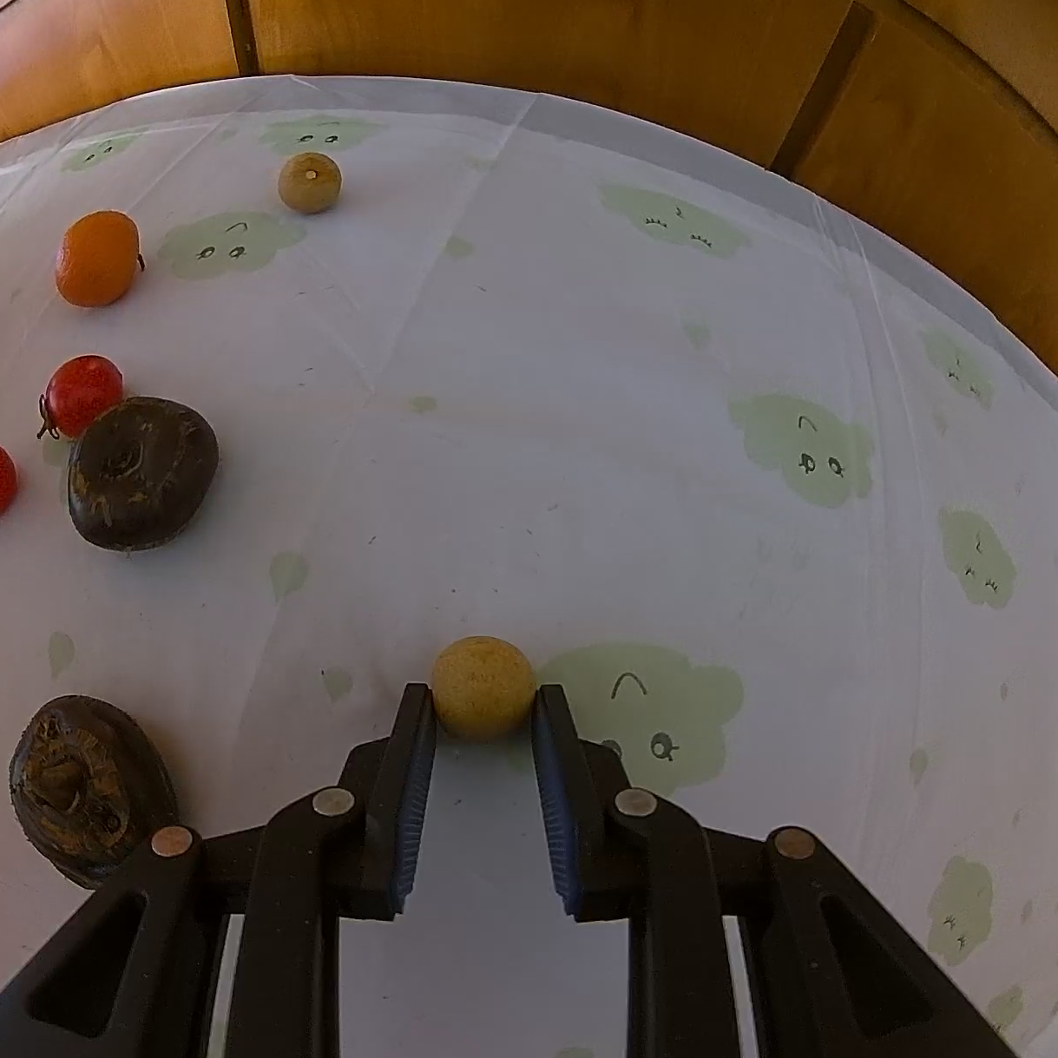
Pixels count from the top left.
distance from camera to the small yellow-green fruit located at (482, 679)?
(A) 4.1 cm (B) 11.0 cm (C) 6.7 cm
(B)
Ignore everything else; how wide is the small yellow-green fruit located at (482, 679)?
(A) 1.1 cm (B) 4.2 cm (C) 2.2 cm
(C)
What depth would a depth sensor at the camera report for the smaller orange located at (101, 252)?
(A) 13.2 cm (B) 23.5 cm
(A)
